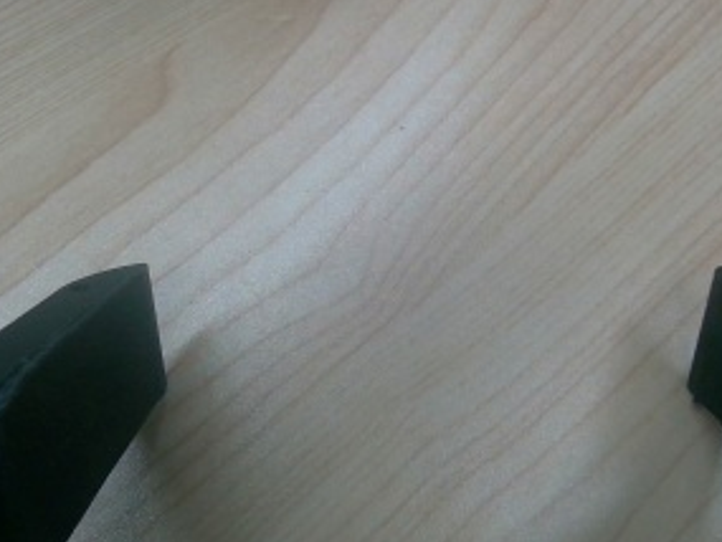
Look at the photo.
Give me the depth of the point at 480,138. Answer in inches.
4.3 in
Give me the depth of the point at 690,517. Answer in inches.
3.1 in
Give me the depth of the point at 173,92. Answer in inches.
4.5 in
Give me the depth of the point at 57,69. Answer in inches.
4.7 in
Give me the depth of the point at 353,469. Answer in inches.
3.2 in
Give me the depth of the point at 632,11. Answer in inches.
4.9 in
